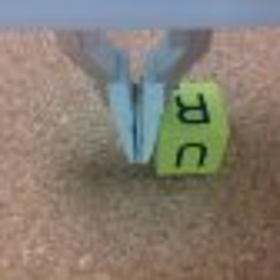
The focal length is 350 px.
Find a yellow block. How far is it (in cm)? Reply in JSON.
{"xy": [185, 134], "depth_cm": 16.3}
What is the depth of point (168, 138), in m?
0.165
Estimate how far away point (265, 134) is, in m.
0.201
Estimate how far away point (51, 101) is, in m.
0.247
